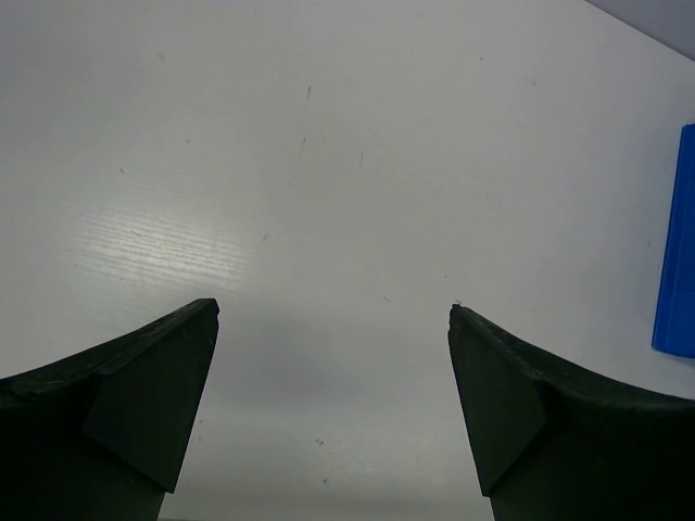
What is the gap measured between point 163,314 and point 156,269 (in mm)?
41

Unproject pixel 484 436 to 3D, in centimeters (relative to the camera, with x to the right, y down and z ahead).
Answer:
(3.5, 4.4, 10.8)

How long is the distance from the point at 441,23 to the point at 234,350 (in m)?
0.435

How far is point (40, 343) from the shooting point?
0.355 meters

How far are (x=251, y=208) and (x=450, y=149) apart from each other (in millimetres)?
239

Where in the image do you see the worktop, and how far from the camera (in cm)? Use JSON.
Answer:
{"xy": [326, 163], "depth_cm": 44.4}

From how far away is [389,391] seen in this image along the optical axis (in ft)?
1.492

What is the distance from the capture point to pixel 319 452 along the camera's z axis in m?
0.428

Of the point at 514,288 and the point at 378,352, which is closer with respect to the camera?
the point at 378,352

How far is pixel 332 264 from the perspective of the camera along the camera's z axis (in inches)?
17.37

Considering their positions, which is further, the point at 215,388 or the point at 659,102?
the point at 659,102

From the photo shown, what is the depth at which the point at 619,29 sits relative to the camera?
23.29 inches

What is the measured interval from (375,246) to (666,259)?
44.1 centimetres

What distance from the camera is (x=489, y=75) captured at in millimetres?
515

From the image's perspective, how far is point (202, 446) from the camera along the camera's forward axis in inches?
15.46

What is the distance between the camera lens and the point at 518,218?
519mm

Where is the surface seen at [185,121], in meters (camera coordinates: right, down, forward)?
(-0.153, -0.135, 0.400)

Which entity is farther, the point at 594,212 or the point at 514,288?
the point at 594,212
